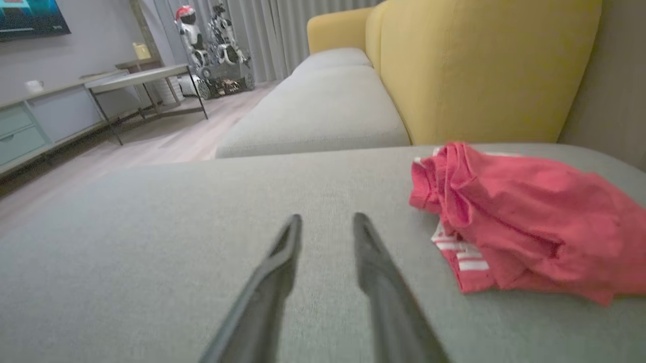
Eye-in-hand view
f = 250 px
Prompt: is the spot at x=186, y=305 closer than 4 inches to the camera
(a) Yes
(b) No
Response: (b) No

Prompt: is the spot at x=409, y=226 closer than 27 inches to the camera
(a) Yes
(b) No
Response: (a) Yes

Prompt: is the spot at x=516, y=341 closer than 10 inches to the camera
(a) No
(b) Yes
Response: (b) Yes

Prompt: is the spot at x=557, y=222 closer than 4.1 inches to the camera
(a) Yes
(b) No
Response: (b) No

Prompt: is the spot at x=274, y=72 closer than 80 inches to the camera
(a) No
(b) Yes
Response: (a) No

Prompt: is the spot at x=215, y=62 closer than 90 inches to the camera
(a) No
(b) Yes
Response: (a) No

